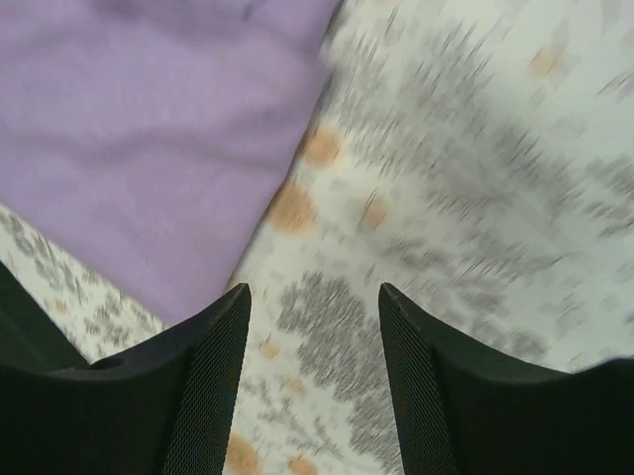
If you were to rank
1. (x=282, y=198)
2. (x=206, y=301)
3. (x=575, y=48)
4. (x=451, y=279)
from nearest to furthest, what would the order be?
(x=575, y=48)
(x=451, y=279)
(x=282, y=198)
(x=206, y=301)

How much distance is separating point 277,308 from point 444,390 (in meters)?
0.176

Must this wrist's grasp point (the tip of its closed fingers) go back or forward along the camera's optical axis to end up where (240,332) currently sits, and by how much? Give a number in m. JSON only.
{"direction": "back", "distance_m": 0.022}

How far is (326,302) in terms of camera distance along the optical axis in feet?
0.745

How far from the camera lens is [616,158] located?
0.517ft

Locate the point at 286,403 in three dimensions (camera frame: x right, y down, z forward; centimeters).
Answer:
(-2.0, 10.8, 26.0)

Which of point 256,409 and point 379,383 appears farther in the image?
point 256,409

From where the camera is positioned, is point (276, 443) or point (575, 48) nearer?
point (575, 48)

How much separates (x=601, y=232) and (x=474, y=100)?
79mm

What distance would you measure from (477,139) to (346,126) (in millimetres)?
62

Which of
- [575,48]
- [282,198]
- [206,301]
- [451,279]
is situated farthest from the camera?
[206,301]

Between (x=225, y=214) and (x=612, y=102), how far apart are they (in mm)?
192

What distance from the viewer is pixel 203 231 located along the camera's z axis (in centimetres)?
24.4

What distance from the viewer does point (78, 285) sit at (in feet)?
1.010

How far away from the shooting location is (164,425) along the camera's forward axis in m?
0.067

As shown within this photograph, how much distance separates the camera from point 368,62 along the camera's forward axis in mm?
183

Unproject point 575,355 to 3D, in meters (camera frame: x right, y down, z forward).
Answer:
(0.123, 0.054, 0.184)

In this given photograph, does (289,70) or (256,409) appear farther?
(256,409)

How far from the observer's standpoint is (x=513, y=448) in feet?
0.174

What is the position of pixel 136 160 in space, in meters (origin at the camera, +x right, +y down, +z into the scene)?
(-0.111, -0.050, 0.236)

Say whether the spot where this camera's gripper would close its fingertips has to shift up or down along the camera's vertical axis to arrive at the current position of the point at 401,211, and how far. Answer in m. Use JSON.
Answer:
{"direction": "up", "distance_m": 0.035}

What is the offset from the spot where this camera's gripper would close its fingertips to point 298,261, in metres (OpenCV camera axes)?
(-0.009, -0.008, 0.077)

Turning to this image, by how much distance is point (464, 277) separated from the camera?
0.194 meters

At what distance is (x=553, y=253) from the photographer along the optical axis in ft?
0.577

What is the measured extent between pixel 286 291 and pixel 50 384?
0.194 metres

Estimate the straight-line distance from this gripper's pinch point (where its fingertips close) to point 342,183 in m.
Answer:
0.075

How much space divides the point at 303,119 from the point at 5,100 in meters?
0.218
